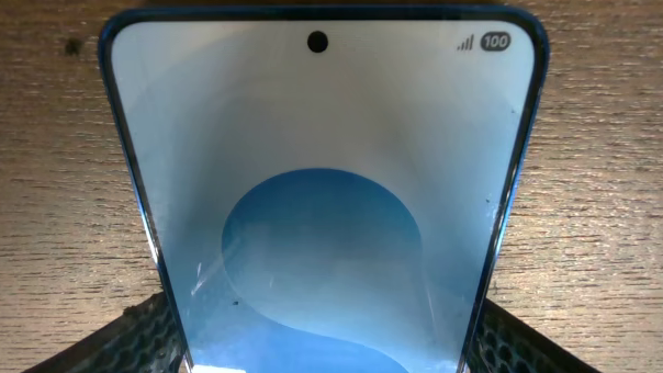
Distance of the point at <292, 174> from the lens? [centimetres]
roughly 7.0 centimetres

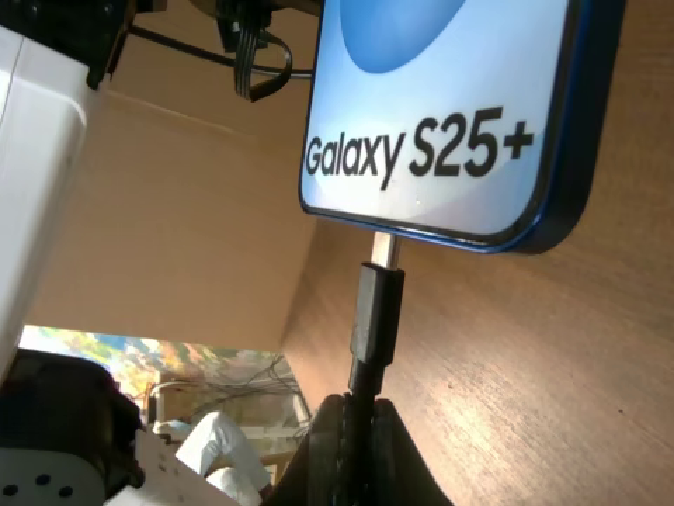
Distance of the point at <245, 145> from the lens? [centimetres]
roughly 79.3 centimetres

